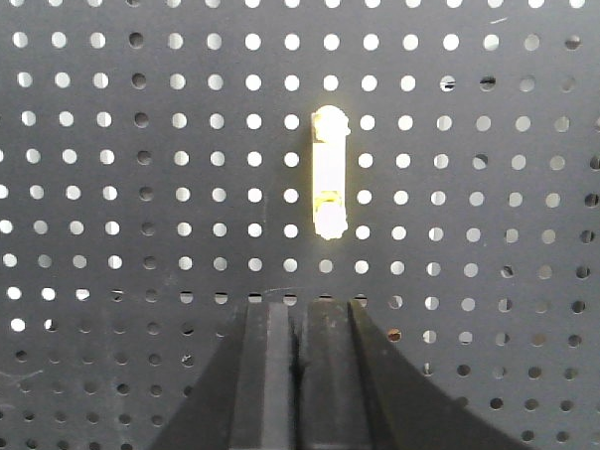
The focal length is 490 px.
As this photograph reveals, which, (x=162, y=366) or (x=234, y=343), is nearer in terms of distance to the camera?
(x=234, y=343)

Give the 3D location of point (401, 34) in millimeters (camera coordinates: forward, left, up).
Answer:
(196, -41, 77)

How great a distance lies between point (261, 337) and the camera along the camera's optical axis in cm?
9.9

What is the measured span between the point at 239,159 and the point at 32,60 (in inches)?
3.70

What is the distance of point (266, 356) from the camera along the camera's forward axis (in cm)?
9.3

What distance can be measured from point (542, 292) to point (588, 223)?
0.035 meters

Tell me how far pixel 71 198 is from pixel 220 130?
2.82 inches

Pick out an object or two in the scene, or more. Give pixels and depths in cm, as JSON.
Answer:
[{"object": "vertical white-levered toggle", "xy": [329, 172], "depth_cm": 20.4}]

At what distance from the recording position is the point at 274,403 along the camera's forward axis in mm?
80

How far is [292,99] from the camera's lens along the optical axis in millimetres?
203

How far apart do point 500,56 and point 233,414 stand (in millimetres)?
180

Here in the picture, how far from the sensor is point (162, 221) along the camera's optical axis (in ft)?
0.704

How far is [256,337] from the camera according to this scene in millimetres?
99

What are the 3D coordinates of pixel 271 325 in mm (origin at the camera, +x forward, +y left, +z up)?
(104, 6, -21)

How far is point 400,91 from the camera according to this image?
201 mm

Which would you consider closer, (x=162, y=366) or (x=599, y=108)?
(x=599, y=108)

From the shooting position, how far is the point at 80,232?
0.709 ft

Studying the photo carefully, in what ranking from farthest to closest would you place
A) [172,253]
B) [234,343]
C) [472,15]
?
[172,253]
[472,15]
[234,343]
